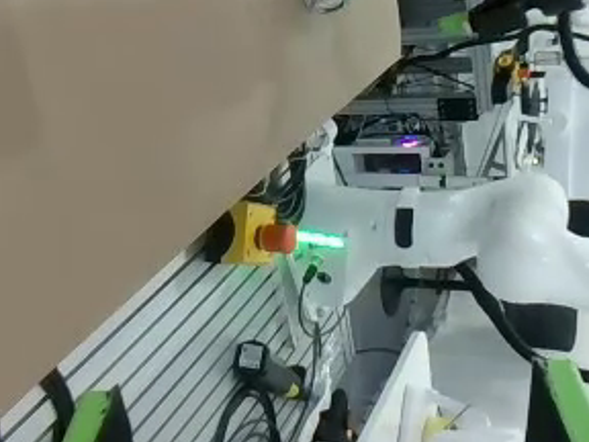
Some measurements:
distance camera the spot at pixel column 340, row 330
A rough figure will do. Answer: The camera is 1.3 meters from the spot at pixel column 340, row 330.
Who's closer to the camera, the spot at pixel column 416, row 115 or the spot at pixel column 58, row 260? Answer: The closer one is the spot at pixel column 58, row 260.
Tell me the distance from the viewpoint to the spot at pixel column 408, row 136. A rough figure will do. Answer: Maybe 3.1 meters.
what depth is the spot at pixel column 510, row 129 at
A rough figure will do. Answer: Close to 2.7 meters.
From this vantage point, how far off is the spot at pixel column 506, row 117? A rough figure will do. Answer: I'd say 2.7 meters.
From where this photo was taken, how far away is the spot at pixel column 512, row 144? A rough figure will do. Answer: I'd say 2.8 meters.
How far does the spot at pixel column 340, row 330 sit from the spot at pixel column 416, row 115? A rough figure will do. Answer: Close to 1.9 meters.
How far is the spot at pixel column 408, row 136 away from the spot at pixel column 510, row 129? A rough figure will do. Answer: Around 0.5 meters, point to point.
